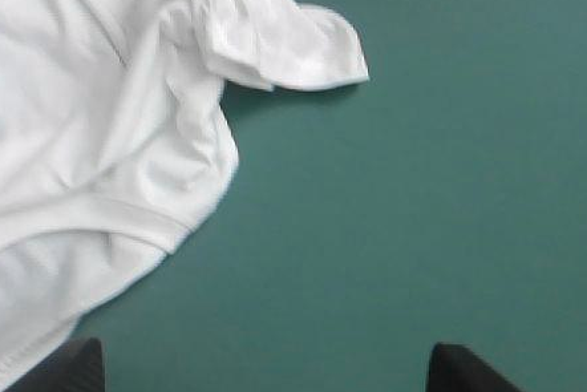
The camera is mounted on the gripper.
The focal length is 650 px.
remaining stroke from the fingertips to the bunched sleeve at [249, 32]: 320 mm
planar TCP move to the bunched sleeve at [249, 32]: 8 mm left, 35 mm up
